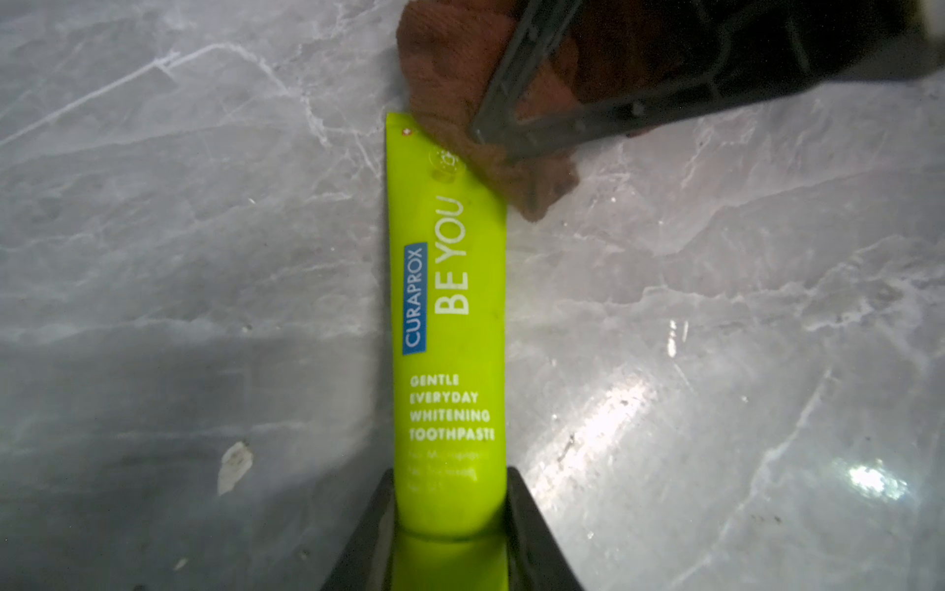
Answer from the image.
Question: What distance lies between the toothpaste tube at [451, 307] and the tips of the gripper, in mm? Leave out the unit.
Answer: 48

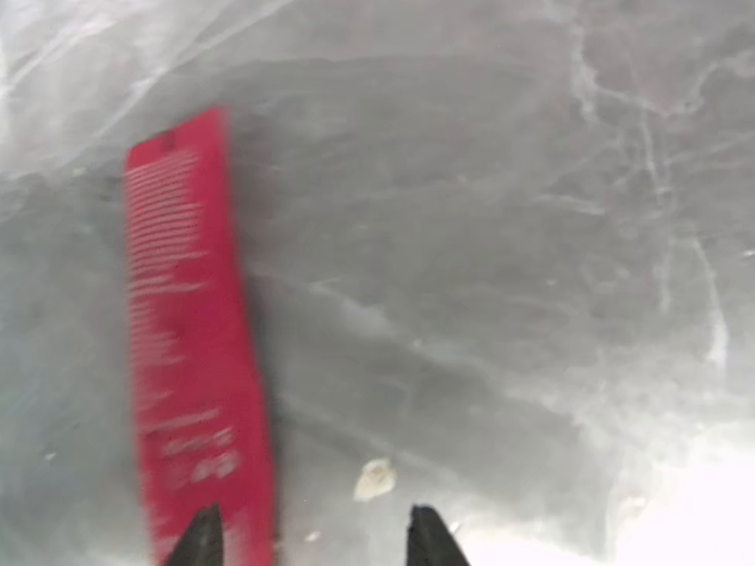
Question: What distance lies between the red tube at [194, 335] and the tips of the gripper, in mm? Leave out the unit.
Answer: 64

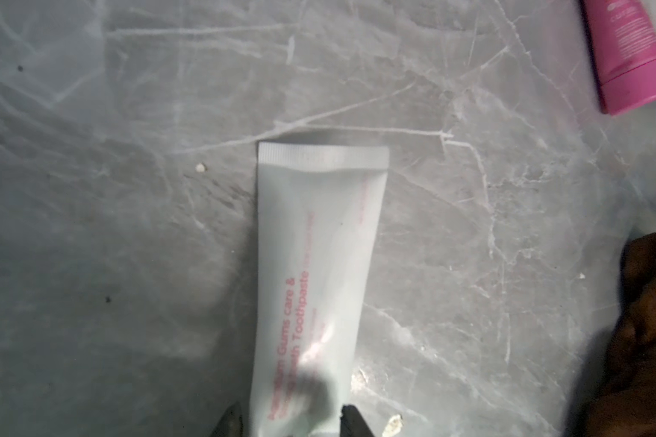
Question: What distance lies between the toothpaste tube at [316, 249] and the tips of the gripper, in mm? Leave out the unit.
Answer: 54

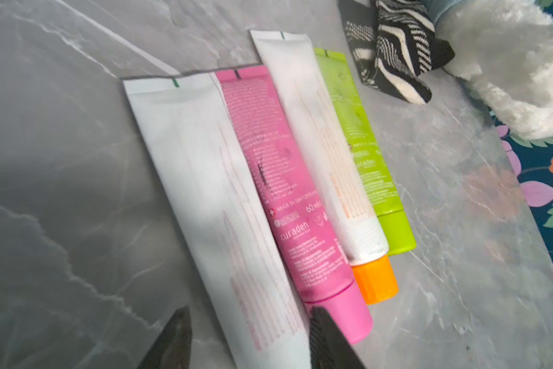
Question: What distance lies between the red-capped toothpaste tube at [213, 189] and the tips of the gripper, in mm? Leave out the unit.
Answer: 55

